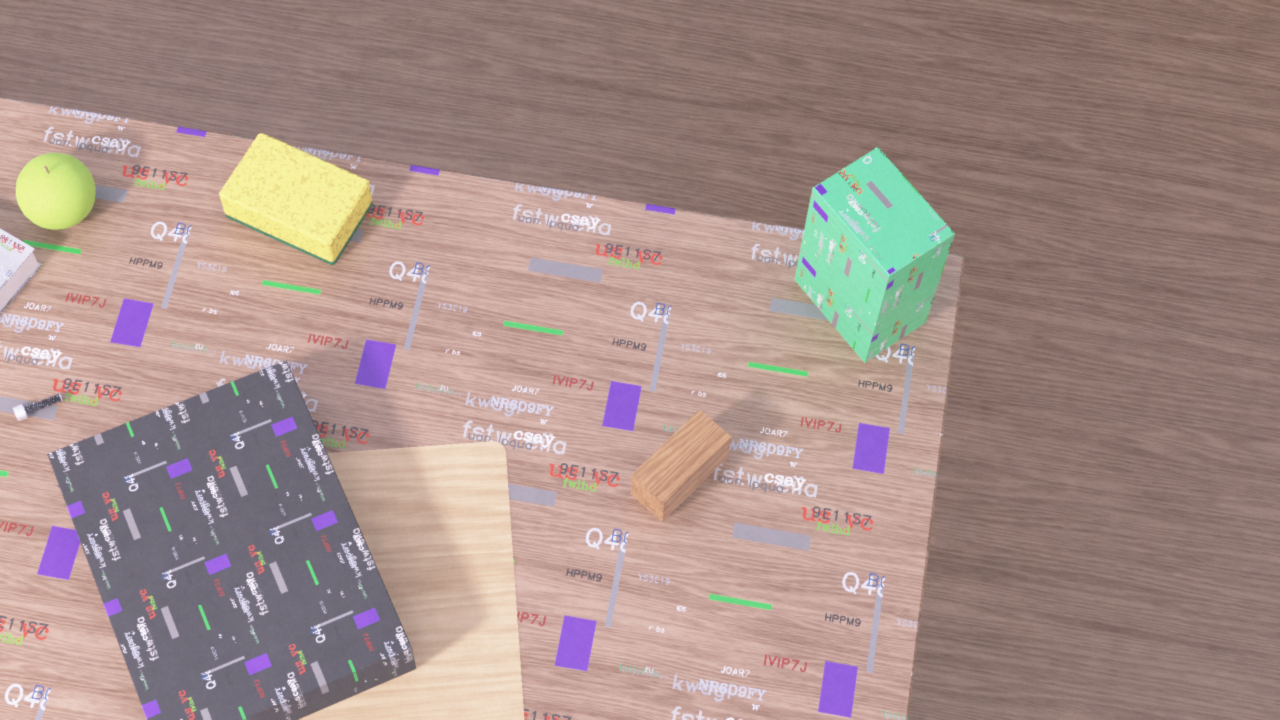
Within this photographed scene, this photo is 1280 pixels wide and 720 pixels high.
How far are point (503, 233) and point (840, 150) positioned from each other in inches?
41.38

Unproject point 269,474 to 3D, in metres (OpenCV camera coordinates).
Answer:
(-0.287, 0.089, 1.666)

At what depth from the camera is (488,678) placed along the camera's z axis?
5.432 feet

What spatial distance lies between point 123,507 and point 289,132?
1.205 metres

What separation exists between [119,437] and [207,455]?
0.233 ft

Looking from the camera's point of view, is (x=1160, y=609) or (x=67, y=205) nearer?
(x=67, y=205)

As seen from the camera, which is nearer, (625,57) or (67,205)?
(67,205)

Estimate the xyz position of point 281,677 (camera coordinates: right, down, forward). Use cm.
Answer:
(-26.6, 23.6, 159.5)

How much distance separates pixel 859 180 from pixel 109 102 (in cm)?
142.2

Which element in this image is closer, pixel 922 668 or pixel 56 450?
pixel 56 450

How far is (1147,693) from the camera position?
2486mm

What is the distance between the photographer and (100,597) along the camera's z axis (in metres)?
1.676

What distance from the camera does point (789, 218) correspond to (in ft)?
9.014

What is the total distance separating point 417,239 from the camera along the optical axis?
182.2 centimetres

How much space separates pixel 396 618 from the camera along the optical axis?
161.8cm

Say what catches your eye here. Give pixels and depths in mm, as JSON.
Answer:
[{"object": "sponge", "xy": [296, 198], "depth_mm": 1791}, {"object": "bolt", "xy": [30, 408], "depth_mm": 1734}]

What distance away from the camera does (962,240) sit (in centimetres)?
274.1

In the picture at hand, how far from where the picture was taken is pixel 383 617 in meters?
1.618
